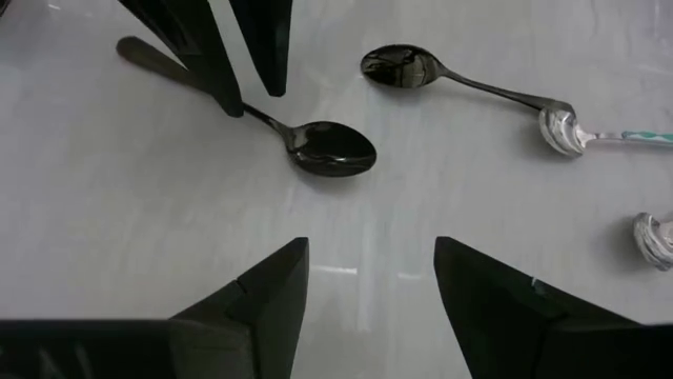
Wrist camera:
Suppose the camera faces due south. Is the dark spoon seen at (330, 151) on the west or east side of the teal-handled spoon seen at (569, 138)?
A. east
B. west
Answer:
A
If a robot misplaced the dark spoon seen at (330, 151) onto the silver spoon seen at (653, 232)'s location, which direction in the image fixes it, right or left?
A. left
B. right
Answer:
A
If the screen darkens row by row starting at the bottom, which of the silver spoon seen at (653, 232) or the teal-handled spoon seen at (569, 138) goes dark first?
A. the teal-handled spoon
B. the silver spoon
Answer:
B
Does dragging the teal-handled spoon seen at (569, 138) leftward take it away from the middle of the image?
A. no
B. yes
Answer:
A
